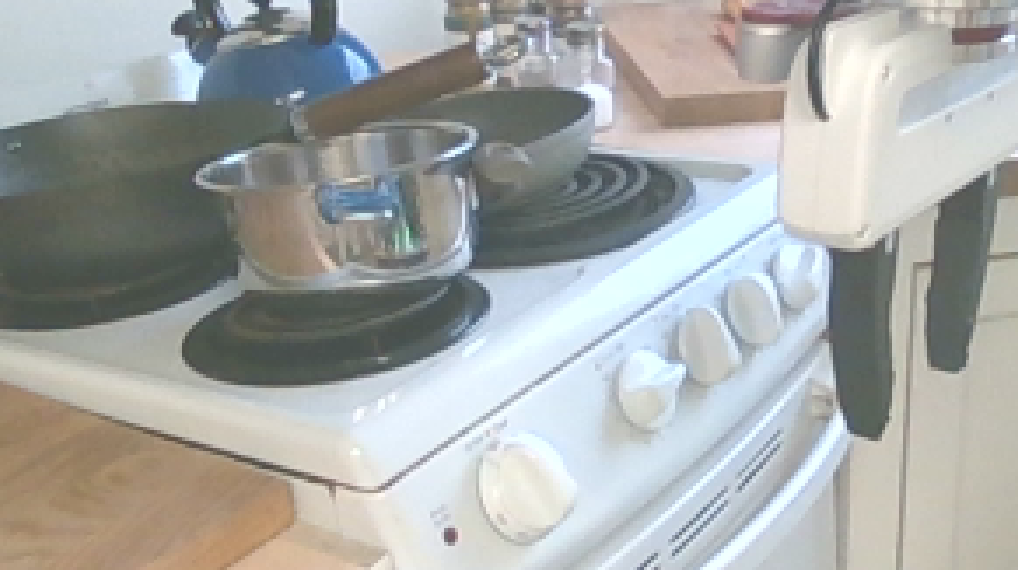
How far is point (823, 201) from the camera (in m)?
0.50
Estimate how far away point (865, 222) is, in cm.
50.8
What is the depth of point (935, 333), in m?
0.65
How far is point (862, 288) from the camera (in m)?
0.55
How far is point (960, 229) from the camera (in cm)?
62.8
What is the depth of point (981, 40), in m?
0.54
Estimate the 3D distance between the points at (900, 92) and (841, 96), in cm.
3.6
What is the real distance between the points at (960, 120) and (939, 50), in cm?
4.2
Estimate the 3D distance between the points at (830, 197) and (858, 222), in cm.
1.4
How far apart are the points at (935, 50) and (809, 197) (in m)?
0.08
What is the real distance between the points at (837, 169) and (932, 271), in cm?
16.5
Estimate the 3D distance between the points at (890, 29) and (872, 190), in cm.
5.8
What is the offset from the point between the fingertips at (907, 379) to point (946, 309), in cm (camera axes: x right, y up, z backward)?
2.3, 3.1, -2.3
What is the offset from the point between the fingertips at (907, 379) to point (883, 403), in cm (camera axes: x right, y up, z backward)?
-1.9, -0.8, 4.6
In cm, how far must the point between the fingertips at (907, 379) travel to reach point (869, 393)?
5.2
